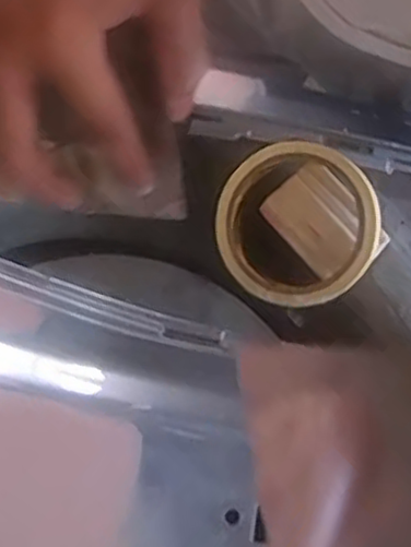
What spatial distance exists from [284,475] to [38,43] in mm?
177

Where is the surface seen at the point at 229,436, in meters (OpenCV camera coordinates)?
(0.012, 0.082, 0.393)

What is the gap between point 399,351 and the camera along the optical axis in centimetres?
46.2

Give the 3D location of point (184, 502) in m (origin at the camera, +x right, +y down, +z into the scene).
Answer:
(-0.010, 0.113, 0.390)

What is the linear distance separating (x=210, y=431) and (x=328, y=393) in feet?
0.556

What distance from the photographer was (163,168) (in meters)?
0.340

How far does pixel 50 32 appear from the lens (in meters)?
0.277

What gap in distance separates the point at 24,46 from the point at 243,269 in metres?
0.217

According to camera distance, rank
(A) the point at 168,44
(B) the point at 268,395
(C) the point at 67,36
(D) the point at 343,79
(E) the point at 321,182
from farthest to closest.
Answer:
(D) the point at 343,79
(E) the point at 321,182
(A) the point at 168,44
(C) the point at 67,36
(B) the point at 268,395

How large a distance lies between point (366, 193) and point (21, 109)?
219 mm

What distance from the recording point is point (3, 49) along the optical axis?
28.6 centimetres

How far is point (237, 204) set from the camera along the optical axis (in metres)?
0.463

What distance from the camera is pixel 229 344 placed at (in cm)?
42.4

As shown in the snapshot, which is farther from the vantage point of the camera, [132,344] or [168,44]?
[132,344]

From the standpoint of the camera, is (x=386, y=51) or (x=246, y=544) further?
(x=386, y=51)

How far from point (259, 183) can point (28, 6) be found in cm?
22.1

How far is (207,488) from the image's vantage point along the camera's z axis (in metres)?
0.390

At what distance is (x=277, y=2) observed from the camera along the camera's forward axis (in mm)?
541

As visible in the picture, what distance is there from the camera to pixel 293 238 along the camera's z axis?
479 millimetres

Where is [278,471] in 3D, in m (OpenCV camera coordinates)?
(0.021, 0.056, 0.224)

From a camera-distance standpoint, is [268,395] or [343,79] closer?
[268,395]

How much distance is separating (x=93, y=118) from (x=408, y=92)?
30.8 cm

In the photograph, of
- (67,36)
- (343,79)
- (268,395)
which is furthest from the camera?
(343,79)
